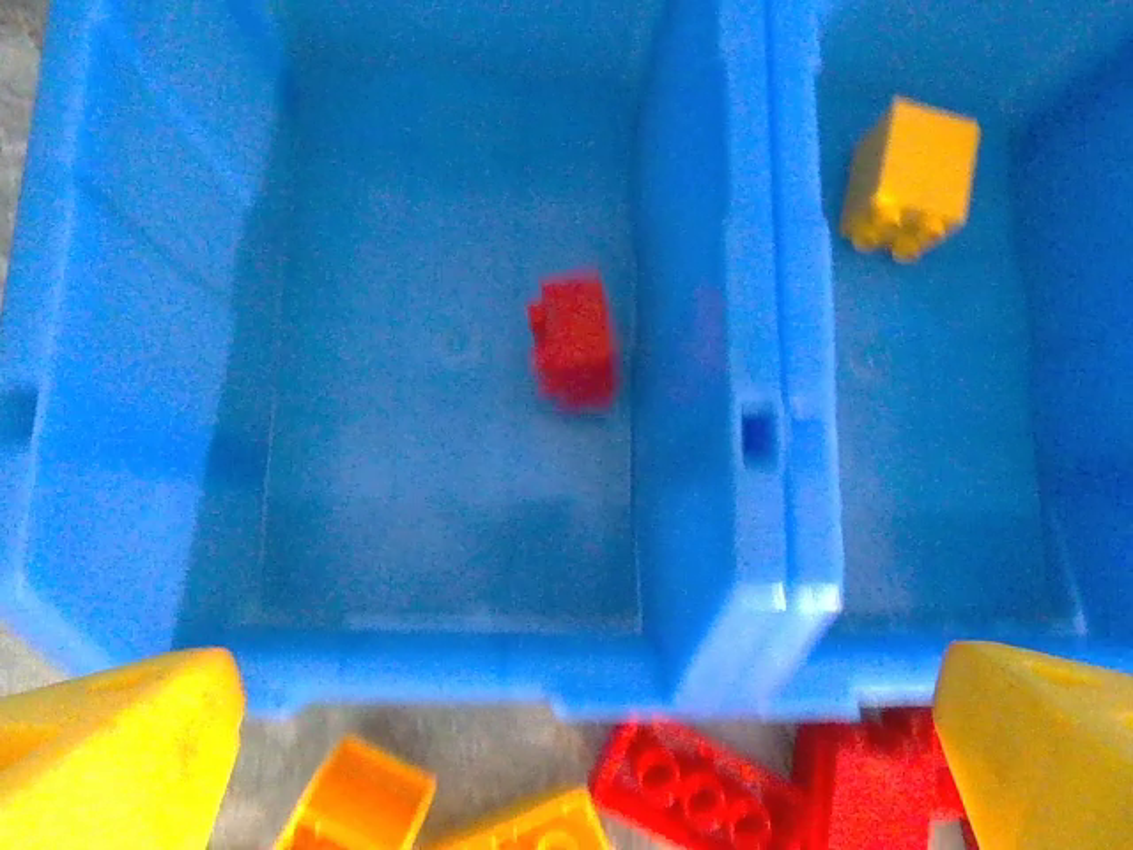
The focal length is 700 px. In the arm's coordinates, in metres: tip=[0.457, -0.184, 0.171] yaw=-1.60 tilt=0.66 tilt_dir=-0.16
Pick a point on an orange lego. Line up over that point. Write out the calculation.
Orange lego: at (367, 801)
Going straight down, the gripper lands at: (548, 629)
Offset right in the picture ≈ -0.050 m
Offset up in the picture ≈ -0.047 m
Picture right, in the arm's axes = (cos(yaw), sin(yaw)) = (cos(-1.60), sin(-1.60)) = (-0.029, -1.000)
Picture up, in the arm's axes = (-sin(yaw), cos(yaw)) = (1.000, -0.029)
Move = offset right × picture right + offset up × picture up = -0.050 × (-0.029, -1.000) + (-0.047) × (1.000, -0.029) = (-0.046, 0.051) m
Goal = tip + move = (0.457, -0.184) + (-0.046, 0.051) = (0.411, -0.133) m
Distance to move = √((-0.046)² + 0.051²) = 0.069 m
Lined up already (within 0.02 m)? 0.069 ≥ 0.02, so no
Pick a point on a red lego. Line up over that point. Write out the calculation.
Red lego: at (572, 328)
Going straight down, the gripper lands at: (548, 629)
Offset right in the picture ≈ 0.007 m
Offset up in the picture ≈ 0.092 m
Picture right, in the arm's axes = (cos(yaw), sin(yaw)) = (cos(-1.60), sin(-1.60)) = (-0.029, -1.000)
Picture up, in the arm's axes = (-sin(yaw), cos(yaw)) = (1.000, -0.029)
Move = offset right × picture right + offset up × picture up = 0.007 × (-0.029, -1.000) + 0.092 × (1.000, -0.029) = (0.092, -0.010) m
Goal = tip + move = (0.457, -0.184) + (0.092, -0.010) = (0.549, -0.194) m
Distance to move = √(0.092² + (-0.010)²) = 0.093 m
Lined up already (within 0.02 m)? 0.093 ≥ 0.02, so no
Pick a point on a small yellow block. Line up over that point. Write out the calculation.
Small yellow block: at (914, 163)
Going straight down, the gripper lands at: (548, 629)
Offset right in the picture ≈ 0.126 m
Offset up in the picture ≈ 0.154 m
Picture right, in the arm's axes = (cos(yaw), sin(yaw)) = (cos(-1.60), sin(-1.60)) = (-0.029, -1.000)
Picture up, in the arm's axes = (-sin(yaw), cos(yaw)) = (1.000, -0.029)
Move = offset right × picture right + offset up × picture up = 0.126 × (-0.029, -1.000) + 0.154 × (1.000, -0.029) = (0.150, -0.130) m
Goal = tip + move = (0.457, -0.184) + (0.150, -0.130) = (0.607, -0.314) m
Distance to move = √(0.150² + (-0.130)²) = 0.198 m
Lined up already (within 0.02 m)? 0.198 ≥ 0.02, so no
